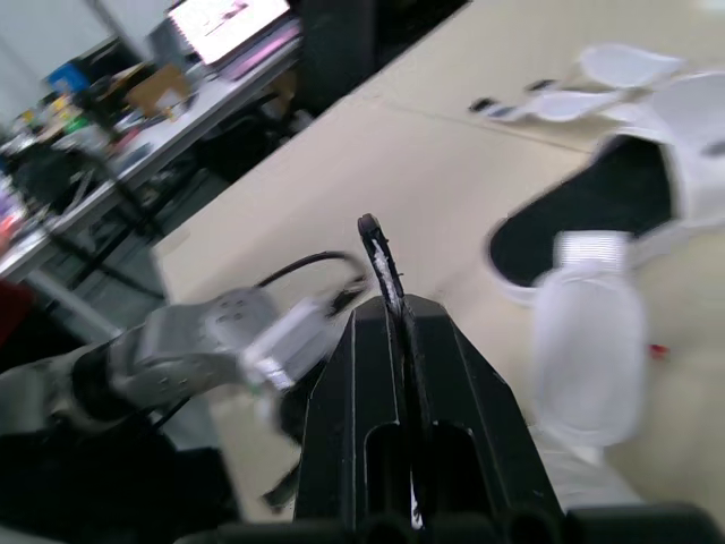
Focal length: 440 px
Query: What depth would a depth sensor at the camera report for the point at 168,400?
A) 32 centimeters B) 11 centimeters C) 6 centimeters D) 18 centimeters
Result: A
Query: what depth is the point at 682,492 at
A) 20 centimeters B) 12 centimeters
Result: A
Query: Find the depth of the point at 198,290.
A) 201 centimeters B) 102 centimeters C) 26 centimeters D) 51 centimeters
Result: D
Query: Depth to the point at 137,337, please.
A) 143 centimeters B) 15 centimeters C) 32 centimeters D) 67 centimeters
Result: C
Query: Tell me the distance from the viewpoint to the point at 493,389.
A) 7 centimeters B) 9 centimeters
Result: A
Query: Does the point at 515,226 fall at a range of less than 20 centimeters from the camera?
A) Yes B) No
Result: B
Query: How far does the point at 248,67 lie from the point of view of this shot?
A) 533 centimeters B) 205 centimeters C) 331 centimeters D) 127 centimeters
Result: D
